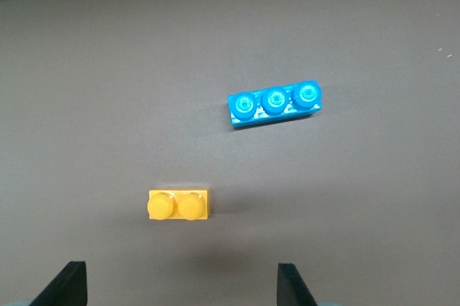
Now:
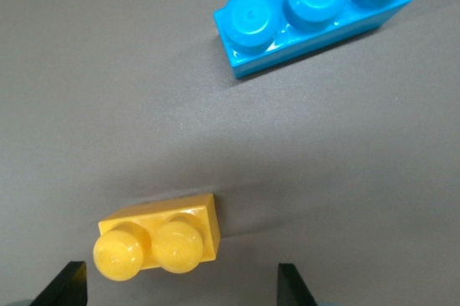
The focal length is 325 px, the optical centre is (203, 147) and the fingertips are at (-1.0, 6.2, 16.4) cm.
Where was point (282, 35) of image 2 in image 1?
[258, 114]
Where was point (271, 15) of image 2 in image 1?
[253, 105]
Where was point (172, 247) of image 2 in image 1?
[188, 207]
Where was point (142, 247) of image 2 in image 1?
[172, 205]
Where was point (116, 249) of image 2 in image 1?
[161, 203]
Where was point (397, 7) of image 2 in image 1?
[314, 110]
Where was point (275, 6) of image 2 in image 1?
[255, 101]
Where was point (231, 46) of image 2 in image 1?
[233, 115]
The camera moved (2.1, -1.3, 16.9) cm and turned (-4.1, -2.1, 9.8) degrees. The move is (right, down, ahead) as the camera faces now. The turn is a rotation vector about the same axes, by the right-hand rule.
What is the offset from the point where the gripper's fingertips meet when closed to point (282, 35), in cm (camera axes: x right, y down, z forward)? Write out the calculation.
Match in image 1: (258, 114)
Lens distortion: small
With the camera's turn undone = (258, 114) rotated by (4.1, 2.1, -9.8) degrees = (262, 80)
Shift in y = 80 − 35 = 45 px
Pixels from centre = 80 − 147 = -67 px
Depth = (focal length × move down − pixels from centre × move ahead) ÷ shift = (325 × (-1.3) − (-67) × 16.9) ÷ 45 = (-422.5 − (-1132.3)) ÷ 45 = 709.8 ÷ 45 = 15.8 cm
Right of the camera = (x − centre x) × depth ÷ focal length = (282 − 203) × 15.8 ÷ 325 = 3.8 cm
Down from the camera = (y − centre y) × depth ÷ focal length = (35 − 147) × 15.8 ÷ 325 = -5.4 cm
Offset = (right, down, depth) − fingertips = (3.8, -5.4, 15.8) − (-1.0, 6.2, 16.4) = (4.8, -11.6, -0.6) cm
Would the fingertips close on that exact spot? no
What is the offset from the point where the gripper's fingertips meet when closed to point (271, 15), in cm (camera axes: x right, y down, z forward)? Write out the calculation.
Match in image 1: (253, 105)
Lens distortion: small
With the camera's turn undone = (253, 105) rotated by (4.1, 2.1, -9.8) degrees = (256, 72)
Shift in y = 72 − 15 = 57 px
Pixels from centre = 72 − 147 = -75 px
Depth = (focal length × move down − pixels from centre × move ahead) ÷ shift = (325 × (-1.3) − (-75) × 16.9) ÷ 57 = (-422.5 − (-1267.5)) ÷ 57 = 845 ÷ 57 = 14.8 cm
Right of the camera = (x − centre x) × depth ÷ focal length = (271 − 203) × 14.8 ÷ 325 = 3.1 cm
Down from the camera = (y − centre y) × depth ÷ focal length = (15 − 147) × 14.8 ÷ 325 = -6.0 cm
Offset = (right, down, depth) − fingertips = (3.1, -6.0, 14.8) − (-1.0, 6.2, 16.4) = (4.1, -12.2, -1.6) cm
Would the fingertips close on that exact spot? no
